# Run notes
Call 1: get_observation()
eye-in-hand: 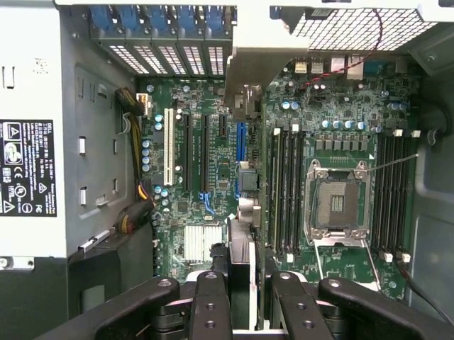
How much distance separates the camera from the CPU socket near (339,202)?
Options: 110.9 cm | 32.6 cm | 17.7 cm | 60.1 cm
32.6 cm
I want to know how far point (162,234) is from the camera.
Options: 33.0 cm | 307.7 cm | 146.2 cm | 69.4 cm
33.0 cm
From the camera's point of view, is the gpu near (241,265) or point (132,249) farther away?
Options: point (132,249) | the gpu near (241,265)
point (132,249)
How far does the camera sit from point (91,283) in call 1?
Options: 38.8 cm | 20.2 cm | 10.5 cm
20.2 cm
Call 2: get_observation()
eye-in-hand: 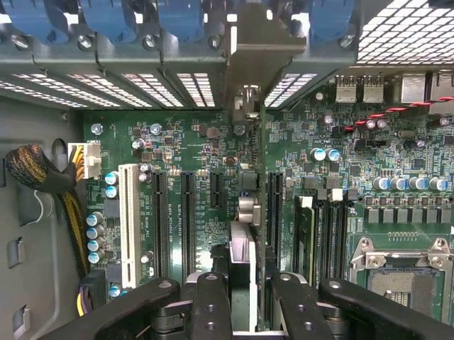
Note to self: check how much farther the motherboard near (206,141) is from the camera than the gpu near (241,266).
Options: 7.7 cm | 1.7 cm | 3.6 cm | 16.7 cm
7.7 cm
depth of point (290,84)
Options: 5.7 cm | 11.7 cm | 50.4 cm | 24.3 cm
11.7 cm
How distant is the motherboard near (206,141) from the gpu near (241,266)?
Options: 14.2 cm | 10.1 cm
10.1 cm
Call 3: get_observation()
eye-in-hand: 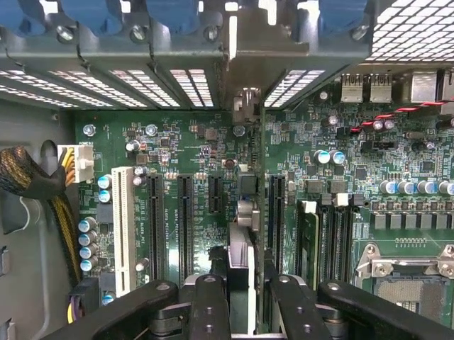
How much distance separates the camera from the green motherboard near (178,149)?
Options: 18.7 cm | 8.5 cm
18.7 cm
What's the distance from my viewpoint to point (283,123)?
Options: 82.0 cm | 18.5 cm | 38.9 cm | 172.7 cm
18.5 cm
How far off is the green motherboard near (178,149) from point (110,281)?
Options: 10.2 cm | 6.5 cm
10.2 cm
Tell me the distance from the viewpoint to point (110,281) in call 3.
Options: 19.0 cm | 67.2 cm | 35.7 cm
19.0 cm
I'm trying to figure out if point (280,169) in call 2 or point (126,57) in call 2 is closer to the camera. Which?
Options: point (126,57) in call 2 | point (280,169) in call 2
point (126,57) in call 2
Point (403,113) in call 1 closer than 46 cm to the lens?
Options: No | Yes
Yes
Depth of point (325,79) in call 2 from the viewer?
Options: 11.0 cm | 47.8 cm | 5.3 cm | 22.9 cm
11.0 cm
